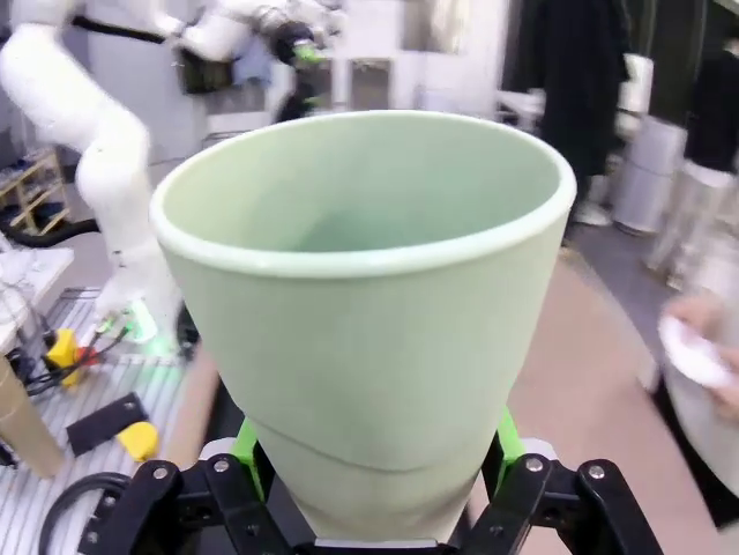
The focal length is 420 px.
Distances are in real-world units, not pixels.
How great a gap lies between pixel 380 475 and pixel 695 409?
2.076ft

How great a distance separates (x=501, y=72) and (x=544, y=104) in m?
2.167

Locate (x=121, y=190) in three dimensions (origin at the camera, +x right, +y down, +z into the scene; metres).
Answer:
(-0.372, -0.151, 0.538)

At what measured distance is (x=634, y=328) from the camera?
1.829 m

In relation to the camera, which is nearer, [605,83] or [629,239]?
[605,83]

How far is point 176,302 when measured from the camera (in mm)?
741

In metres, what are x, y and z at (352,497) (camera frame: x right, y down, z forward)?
(-0.004, 0.050, 0.093)

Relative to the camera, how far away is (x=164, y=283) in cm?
70.9

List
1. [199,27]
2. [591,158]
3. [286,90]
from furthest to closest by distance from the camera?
[286,90]
[591,158]
[199,27]

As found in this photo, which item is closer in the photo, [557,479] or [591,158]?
[557,479]

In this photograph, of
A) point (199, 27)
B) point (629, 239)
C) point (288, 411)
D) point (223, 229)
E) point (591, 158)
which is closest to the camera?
point (288, 411)

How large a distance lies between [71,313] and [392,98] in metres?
3.620

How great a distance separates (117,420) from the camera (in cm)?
56.5

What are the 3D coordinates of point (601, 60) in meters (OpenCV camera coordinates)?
(1.062, -1.064, 1.526)

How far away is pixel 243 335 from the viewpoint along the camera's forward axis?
0.062m

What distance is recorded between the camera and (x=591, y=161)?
1840 millimetres

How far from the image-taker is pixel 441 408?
0.071 meters

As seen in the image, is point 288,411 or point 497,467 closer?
point 288,411

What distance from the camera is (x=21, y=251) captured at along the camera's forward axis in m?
0.884

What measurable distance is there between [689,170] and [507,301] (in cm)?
258.1

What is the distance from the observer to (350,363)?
0.060 meters

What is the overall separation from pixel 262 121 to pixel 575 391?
4.085 metres

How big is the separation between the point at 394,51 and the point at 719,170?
2.937 m
